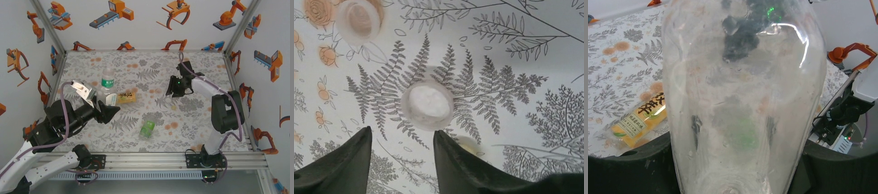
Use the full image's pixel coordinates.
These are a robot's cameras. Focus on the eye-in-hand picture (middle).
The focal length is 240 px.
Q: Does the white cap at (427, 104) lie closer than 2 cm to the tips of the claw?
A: No
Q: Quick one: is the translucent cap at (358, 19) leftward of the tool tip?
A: Yes
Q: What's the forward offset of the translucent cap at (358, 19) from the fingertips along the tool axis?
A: About 8 cm
